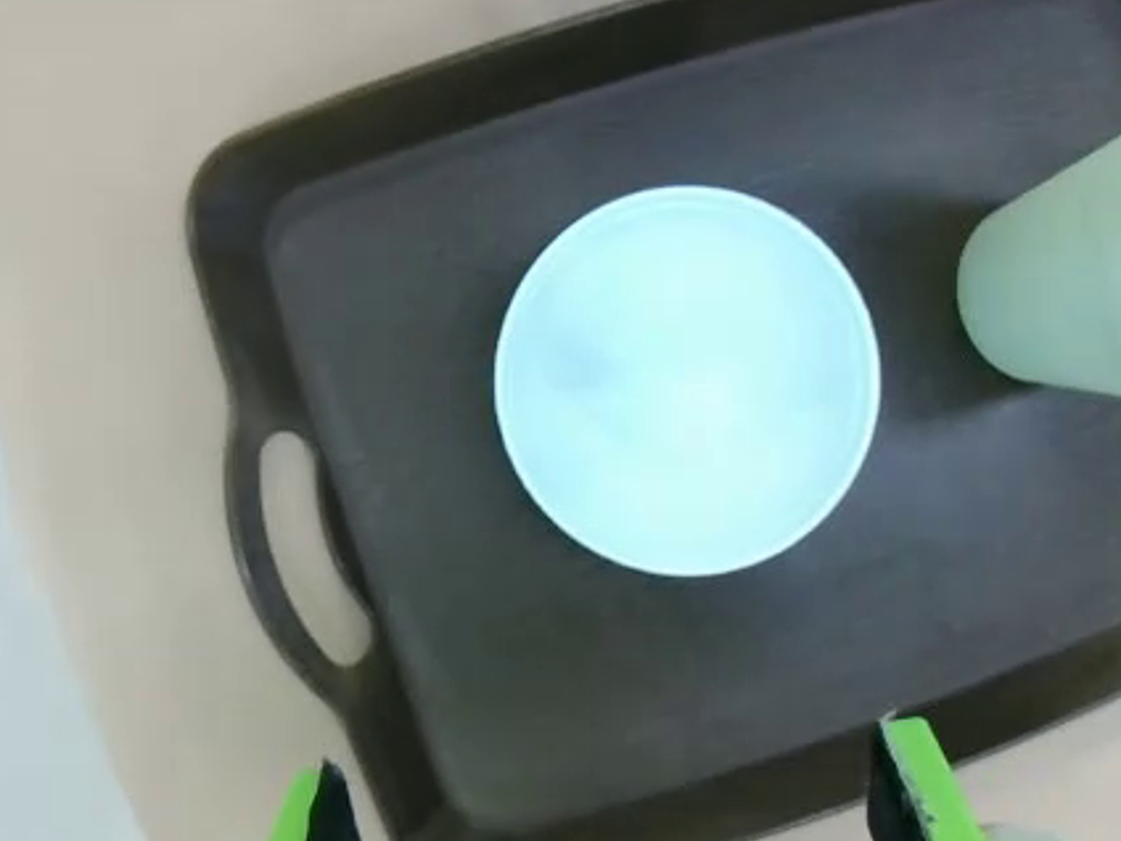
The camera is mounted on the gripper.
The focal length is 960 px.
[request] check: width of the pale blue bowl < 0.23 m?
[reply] yes
